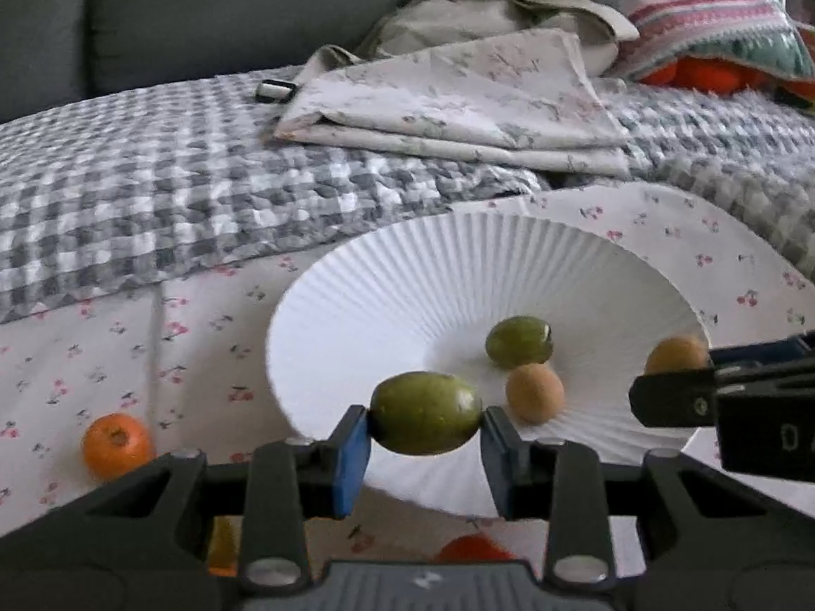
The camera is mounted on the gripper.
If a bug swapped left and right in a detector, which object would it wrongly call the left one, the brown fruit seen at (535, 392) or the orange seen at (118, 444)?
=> the brown fruit
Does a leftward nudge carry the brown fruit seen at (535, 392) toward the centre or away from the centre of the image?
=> toward the centre
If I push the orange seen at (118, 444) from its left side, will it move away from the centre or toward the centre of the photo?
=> toward the centre
